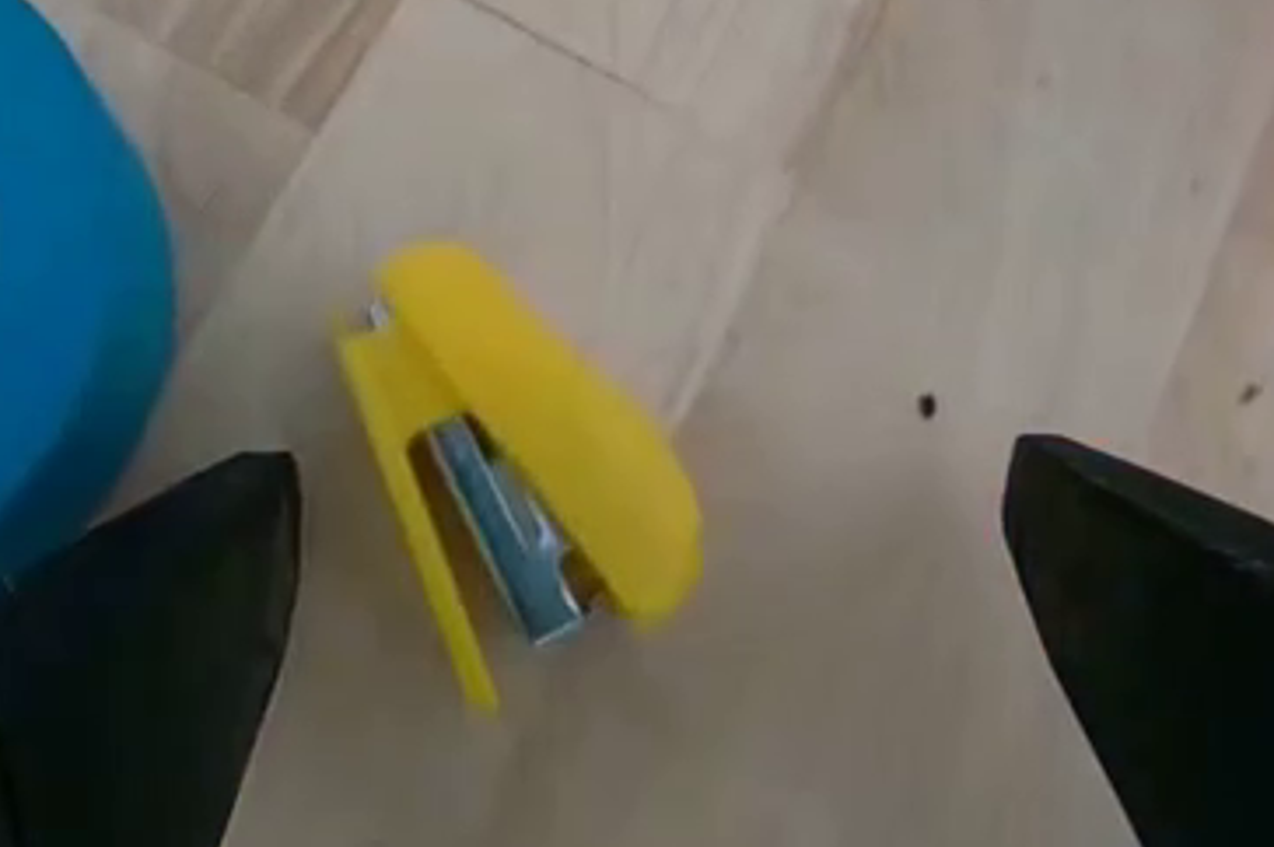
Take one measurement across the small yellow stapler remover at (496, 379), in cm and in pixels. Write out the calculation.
Real span: about 3.4 cm
Edge pixels: (445, 245), (586, 615)
Span in pixels = sqrt((586 - 445)^2 + (615 - 245)^2) = 396 px
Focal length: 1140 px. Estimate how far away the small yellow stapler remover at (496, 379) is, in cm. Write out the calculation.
Depth = focal length * real span / span in pixels = 1140 * 3.4 / 396 = 9.8 cm
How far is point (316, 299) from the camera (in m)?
0.112
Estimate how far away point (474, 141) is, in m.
0.118
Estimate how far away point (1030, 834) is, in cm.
11.1
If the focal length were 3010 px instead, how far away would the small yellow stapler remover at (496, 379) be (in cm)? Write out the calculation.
Depth = focal length * real span / span in pixels = 3010 * 3.4 / 396 = 25.8 cm
